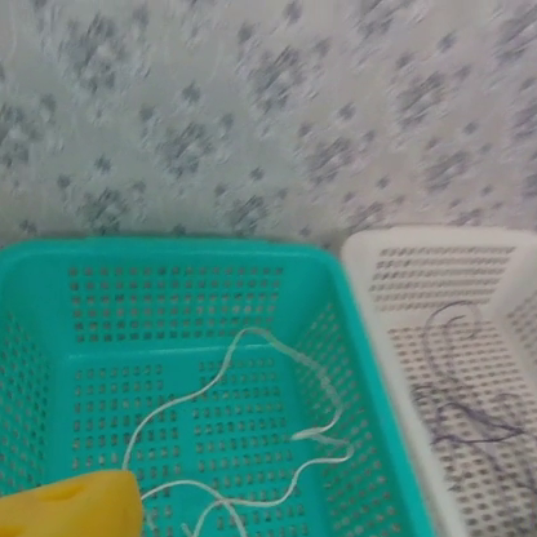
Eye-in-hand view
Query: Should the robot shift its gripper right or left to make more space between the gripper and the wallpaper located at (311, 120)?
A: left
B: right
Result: B
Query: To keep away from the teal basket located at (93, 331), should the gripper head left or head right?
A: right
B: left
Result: A
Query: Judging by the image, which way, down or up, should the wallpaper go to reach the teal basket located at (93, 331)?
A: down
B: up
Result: A
